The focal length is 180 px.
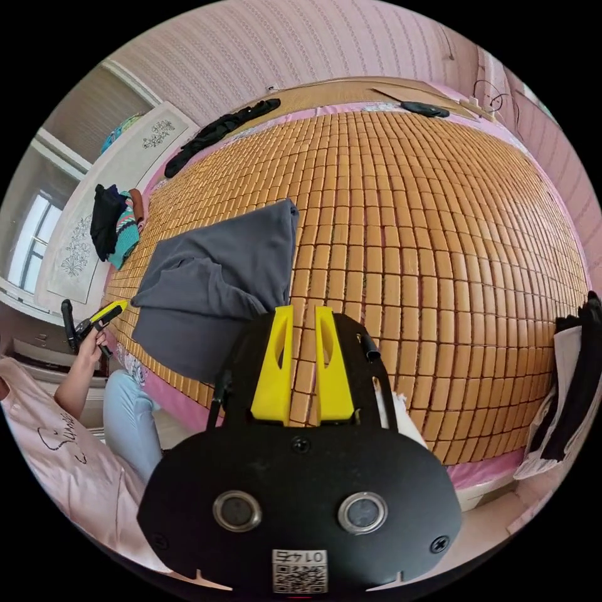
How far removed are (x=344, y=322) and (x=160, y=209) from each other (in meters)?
0.86

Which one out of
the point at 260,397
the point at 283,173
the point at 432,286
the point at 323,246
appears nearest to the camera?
the point at 260,397

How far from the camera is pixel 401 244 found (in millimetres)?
199

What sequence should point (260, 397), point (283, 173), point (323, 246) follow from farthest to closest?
1. point (283, 173)
2. point (323, 246)
3. point (260, 397)

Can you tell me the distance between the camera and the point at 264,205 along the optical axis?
302mm

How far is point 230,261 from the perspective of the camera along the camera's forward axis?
279 mm

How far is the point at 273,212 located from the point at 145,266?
493 mm

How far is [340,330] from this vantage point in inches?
3.70

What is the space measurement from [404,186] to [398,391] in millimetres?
298

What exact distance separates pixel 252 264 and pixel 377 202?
0.698 ft

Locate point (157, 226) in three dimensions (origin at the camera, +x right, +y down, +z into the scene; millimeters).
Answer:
(-514, -295, 482)

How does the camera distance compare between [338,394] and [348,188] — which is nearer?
[338,394]

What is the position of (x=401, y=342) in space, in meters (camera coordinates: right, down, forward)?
(0.114, 0.040, 0.175)

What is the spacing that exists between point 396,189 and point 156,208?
908 millimetres

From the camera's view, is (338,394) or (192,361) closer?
(338,394)

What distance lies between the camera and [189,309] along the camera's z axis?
0.29 metres

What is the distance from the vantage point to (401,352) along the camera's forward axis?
173mm

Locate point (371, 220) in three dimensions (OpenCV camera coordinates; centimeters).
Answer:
(10.4, -12.2, 22.1)

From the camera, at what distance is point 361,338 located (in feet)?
0.29

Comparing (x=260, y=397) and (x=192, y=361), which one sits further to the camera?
(x=192, y=361)

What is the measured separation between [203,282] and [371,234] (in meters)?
0.28

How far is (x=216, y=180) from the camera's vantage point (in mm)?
410

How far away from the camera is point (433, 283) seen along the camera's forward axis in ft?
0.57
